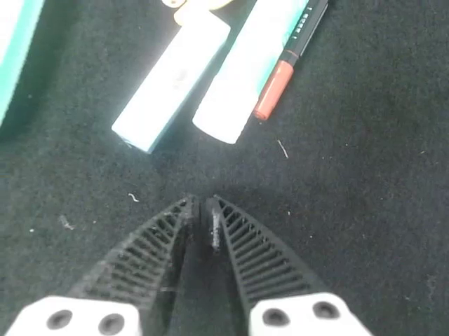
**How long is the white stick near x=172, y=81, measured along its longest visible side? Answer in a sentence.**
It's 6.3cm long.

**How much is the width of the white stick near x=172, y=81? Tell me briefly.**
Roughly 1.7cm.

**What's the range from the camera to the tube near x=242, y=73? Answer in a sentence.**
It's roughly 13.1cm from the lens.

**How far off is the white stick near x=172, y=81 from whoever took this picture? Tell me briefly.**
Depth: 12.6cm.

